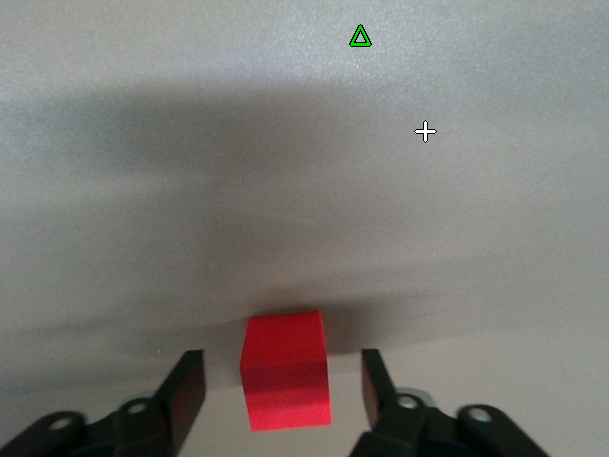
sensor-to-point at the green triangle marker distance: 13.5cm
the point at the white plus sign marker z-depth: 14.8cm
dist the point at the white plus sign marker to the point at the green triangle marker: 4.4cm
